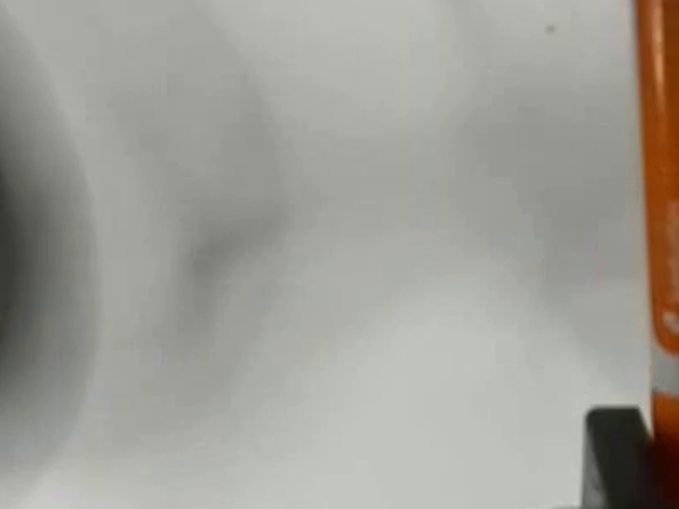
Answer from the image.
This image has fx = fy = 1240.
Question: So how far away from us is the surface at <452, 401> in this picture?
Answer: roughly 29.4 centimetres

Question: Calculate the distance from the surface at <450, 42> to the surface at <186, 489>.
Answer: roughly 13.3 centimetres

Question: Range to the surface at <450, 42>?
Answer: roughly 27.2 centimetres

